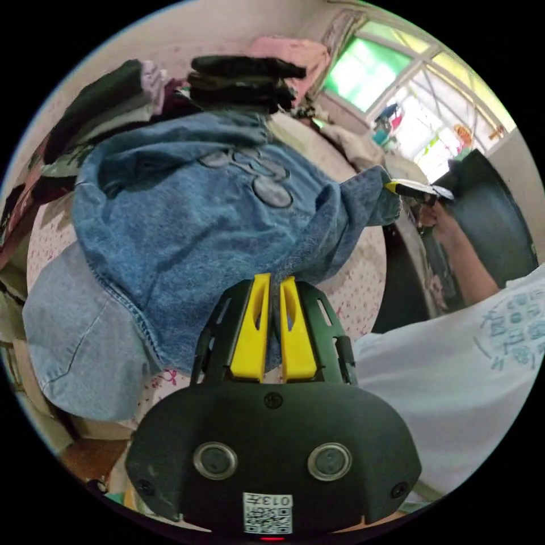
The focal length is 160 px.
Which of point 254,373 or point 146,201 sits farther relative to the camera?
point 146,201

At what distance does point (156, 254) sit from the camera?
20.8 cm

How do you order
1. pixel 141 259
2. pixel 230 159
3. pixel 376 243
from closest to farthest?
pixel 141 259 → pixel 230 159 → pixel 376 243

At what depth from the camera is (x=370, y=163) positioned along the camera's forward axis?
1.894ft

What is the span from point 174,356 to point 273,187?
0.381 m

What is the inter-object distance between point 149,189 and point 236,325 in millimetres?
345

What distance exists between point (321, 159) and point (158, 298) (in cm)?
66.3

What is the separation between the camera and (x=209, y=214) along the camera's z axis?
26.5 cm

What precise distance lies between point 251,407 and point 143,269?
9.77 inches

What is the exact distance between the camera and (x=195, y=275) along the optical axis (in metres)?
0.229

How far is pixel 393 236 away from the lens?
547mm

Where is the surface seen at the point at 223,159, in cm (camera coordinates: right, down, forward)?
(-12.1, -28.3, 31.2)

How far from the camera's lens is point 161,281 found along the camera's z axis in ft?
0.660

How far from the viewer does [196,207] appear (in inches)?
10.07

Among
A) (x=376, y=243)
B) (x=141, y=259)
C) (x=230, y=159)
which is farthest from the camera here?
(x=376, y=243)

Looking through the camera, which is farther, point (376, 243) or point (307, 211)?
point (376, 243)

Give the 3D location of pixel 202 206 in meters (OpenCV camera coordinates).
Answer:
(-0.133, -0.129, 0.262)

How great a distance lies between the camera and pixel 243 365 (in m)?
0.062

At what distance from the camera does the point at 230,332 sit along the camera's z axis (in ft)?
0.248

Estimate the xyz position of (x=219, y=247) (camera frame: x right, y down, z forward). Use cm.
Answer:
(-9.1, -5.0, 25.7)

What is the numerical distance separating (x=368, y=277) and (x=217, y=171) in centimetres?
44.7

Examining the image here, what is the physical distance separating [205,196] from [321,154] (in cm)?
52.7

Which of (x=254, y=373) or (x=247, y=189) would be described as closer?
(x=254, y=373)
